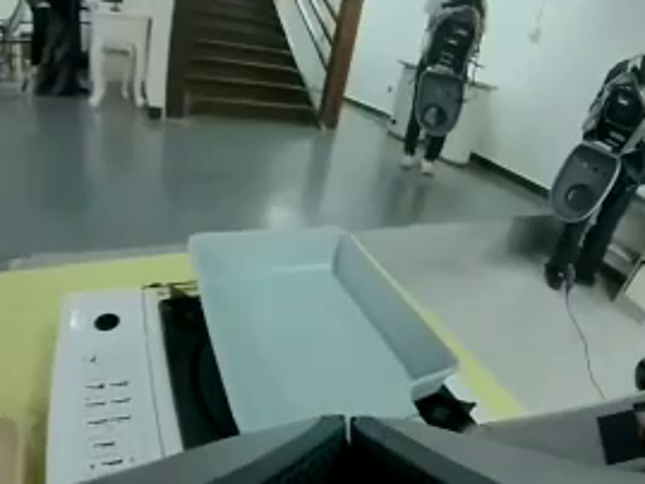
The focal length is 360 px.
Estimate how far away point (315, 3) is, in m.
3.13
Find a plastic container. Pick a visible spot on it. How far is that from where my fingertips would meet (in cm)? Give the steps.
Where the fingertips would meet: pixel (368, 401), depth ≈ 11.0 cm
Plastic container: pixel (312, 334), depth ≈ 29.8 cm
Forward = object depth - fingertip depth = 29.8 - 11.0 = 18.8 cm
Right of the fingertips ≈ -3.4 cm
Down from the fingertips ≈ 3.0 cm
Straight-line distance = √(forward² + right² + down²) = √(18.8² + (-3.4)² + 3.0²) = 19.3 cm
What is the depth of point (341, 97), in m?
3.08
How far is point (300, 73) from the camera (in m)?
3.32
